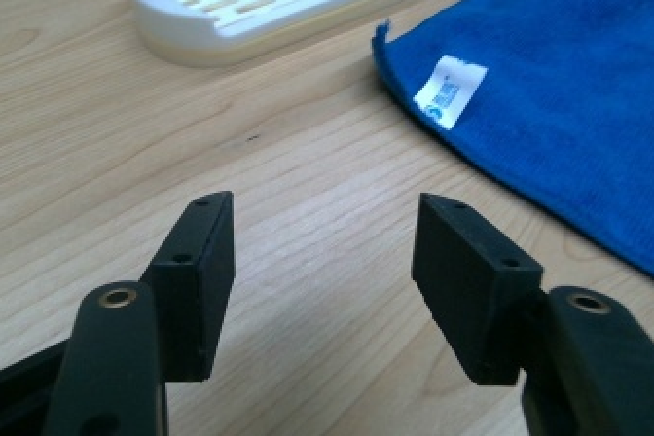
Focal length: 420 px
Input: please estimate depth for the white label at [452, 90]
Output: around 18.1 cm
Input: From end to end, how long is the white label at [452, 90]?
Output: around 2.8 cm
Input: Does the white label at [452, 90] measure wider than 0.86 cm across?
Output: yes
